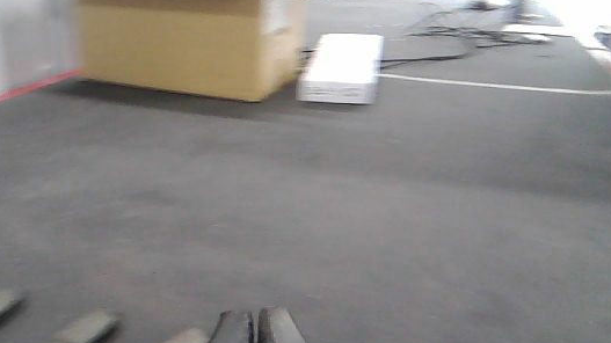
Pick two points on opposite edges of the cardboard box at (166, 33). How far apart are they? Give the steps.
Real span ≈ 49.8 cm
Edges: (80, 29), (300, 40)
Span in pixels = √((300 − 80)² + (40 − 29)²) = 220 px
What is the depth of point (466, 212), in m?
0.74
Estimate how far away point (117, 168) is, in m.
0.87
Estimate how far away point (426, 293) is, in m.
0.57
